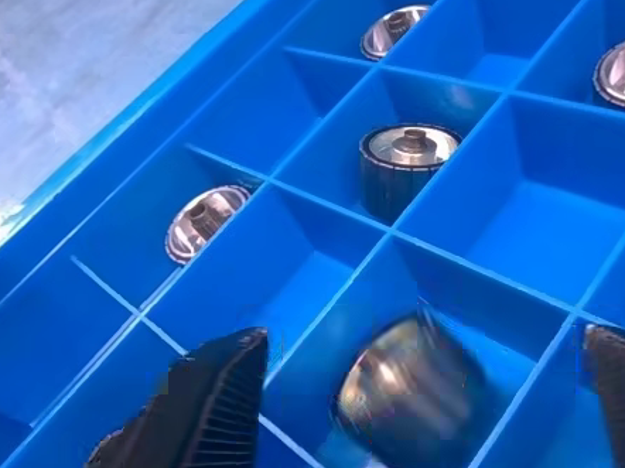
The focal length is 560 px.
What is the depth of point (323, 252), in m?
0.19
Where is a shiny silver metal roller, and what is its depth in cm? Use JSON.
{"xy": [409, 389], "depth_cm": 13.1}
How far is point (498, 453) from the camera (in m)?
0.11
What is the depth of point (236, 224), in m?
0.17
